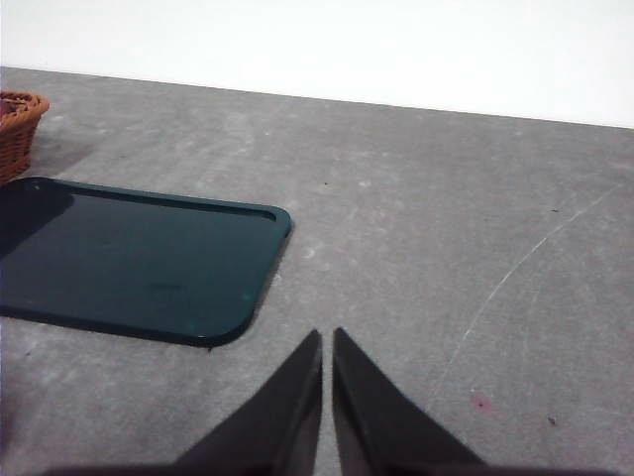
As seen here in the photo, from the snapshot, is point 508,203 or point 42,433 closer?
point 42,433

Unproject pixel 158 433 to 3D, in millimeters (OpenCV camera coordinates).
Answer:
(-82, 98, 223)

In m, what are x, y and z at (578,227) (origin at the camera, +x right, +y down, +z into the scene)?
(0.231, -0.008, 0.411)

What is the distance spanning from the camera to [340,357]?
10.3 cm

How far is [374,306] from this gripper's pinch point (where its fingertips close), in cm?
18.9

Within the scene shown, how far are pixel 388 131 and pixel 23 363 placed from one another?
483mm

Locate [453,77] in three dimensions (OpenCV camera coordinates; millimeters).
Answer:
(189, -234, 660)

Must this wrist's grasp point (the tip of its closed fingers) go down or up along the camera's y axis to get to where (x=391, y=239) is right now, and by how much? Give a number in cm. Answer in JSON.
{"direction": "up", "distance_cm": 2.7}

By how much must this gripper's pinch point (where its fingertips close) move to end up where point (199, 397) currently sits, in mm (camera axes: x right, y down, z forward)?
(-69, 57, 119)

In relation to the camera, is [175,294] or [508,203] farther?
[508,203]

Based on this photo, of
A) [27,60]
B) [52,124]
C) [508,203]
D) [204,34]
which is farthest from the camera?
[27,60]

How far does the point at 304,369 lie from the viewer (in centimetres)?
9.7

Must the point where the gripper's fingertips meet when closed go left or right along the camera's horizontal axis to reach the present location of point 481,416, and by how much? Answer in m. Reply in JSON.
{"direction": "right", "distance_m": 0.083}

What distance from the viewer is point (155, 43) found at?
707 millimetres

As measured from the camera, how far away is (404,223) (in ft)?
1.323

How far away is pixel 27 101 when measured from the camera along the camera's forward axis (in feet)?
1.463

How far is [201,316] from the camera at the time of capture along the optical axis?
0.937ft

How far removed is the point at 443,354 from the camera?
0.902 feet

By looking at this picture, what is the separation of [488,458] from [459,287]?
0.133 metres

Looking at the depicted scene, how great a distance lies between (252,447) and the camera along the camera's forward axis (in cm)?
7.0

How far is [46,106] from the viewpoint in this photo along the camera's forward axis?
43.9cm

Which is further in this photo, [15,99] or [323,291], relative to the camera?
[15,99]

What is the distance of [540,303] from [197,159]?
368 mm

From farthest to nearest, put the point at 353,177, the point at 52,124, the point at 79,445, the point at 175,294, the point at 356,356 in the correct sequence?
1. the point at 52,124
2. the point at 353,177
3. the point at 175,294
4. the point at 79,445
5. the point at 356,356

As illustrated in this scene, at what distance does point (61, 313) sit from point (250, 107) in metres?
0.446

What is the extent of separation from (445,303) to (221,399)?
0.163m
